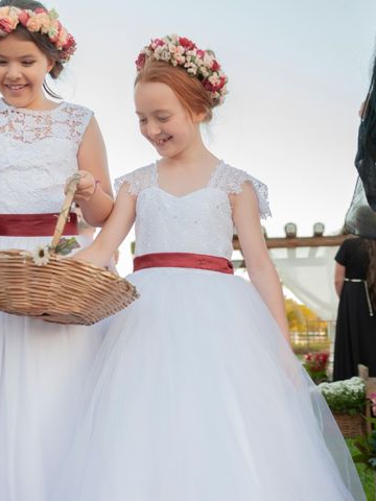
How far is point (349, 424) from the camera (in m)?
6.855
